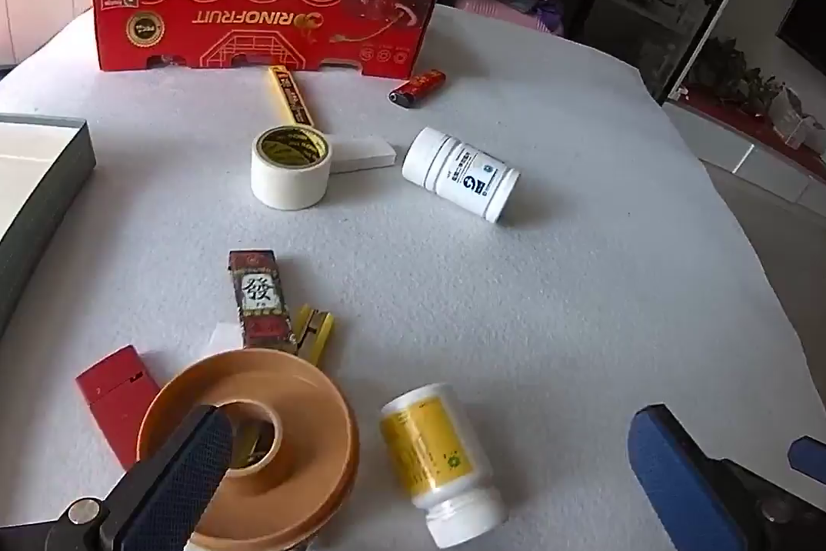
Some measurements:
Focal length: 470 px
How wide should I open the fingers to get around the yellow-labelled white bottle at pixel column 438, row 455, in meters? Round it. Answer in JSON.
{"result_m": 0.03}
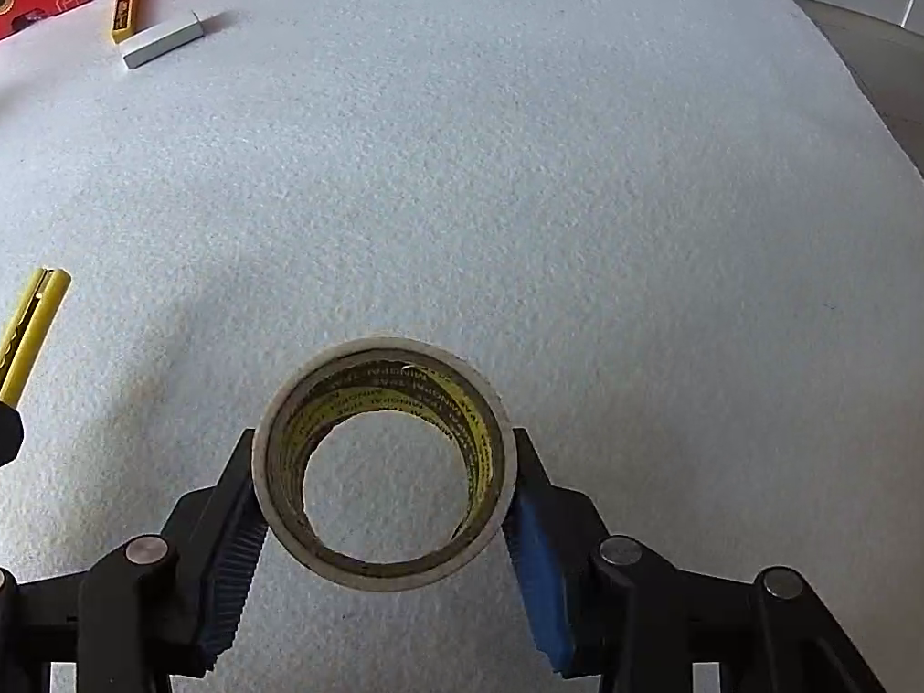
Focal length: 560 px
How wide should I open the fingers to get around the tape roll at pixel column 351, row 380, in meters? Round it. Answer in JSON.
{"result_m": 0.05}
